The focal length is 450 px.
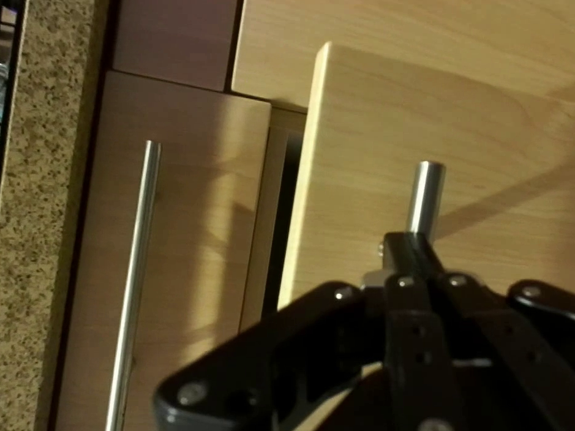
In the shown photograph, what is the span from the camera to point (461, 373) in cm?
9.1

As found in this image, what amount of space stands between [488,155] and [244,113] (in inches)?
8.21

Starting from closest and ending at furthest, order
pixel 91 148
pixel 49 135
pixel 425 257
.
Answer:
1. pixel 425 257
2. pixel 49 135
3. pixel 91 148

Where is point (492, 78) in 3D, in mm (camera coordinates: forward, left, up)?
(392, -185, 124)

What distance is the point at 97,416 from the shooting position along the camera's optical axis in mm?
350

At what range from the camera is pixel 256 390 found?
0.089 metres

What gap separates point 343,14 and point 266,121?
10.9cm

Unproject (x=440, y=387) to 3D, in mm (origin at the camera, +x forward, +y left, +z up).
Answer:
(76, -27, -30)

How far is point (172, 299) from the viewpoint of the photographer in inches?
13.98

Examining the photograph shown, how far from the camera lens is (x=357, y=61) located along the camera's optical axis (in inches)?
7.29

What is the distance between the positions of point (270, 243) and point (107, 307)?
0.130 metres

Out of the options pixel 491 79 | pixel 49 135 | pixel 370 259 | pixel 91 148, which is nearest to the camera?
pixel 370 259

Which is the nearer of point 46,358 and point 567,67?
point 46,358

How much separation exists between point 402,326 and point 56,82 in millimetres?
290

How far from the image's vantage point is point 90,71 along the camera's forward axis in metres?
0.316

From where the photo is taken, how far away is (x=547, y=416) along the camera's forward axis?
0.070m

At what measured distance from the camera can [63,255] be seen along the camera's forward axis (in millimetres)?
318

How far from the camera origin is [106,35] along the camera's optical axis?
334mm

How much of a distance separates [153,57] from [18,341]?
0.215 meters

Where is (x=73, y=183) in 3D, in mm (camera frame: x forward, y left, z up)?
(316, 143, 21)

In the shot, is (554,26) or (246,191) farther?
(554,26)

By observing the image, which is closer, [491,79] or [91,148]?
[91,148]

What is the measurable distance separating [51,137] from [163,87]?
0.084 m
